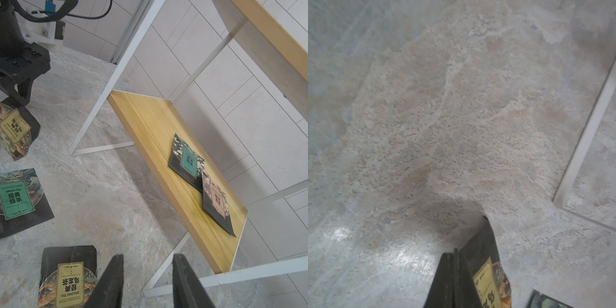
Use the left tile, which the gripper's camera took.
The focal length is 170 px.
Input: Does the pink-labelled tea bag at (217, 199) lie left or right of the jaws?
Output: right
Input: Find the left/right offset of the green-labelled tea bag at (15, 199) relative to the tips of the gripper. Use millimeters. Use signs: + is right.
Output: -199
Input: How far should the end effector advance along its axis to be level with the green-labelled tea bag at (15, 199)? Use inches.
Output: 5.6
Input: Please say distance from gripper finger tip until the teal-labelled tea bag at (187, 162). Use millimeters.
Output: 214
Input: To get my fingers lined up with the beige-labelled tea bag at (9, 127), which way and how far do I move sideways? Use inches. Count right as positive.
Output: -8.6
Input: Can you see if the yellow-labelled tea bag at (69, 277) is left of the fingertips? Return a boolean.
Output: true
